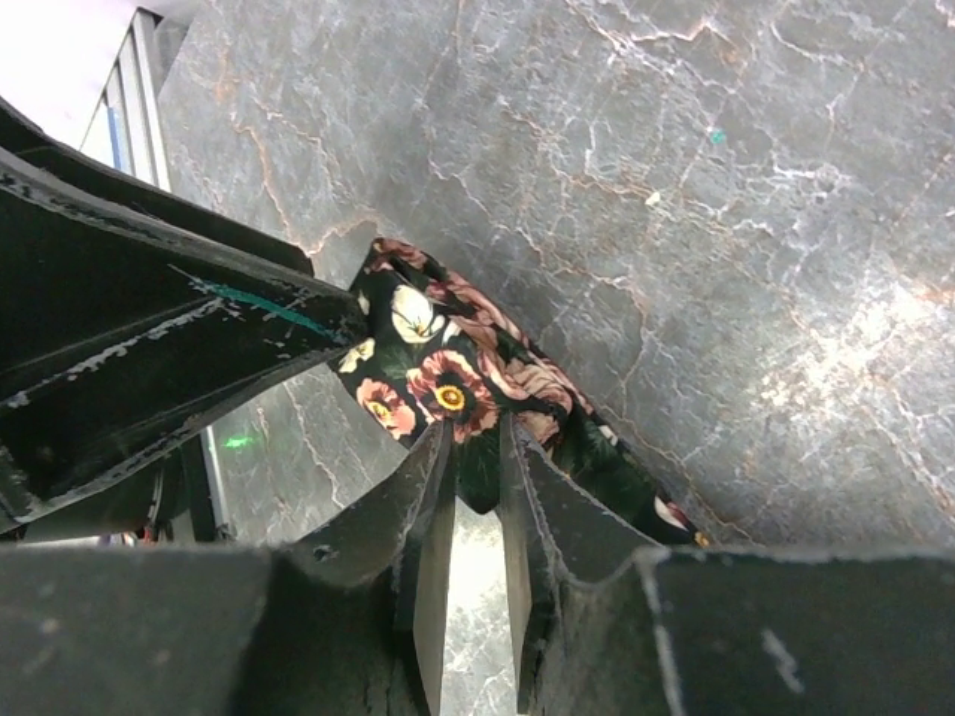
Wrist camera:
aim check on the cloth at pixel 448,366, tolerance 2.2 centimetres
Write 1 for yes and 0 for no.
1
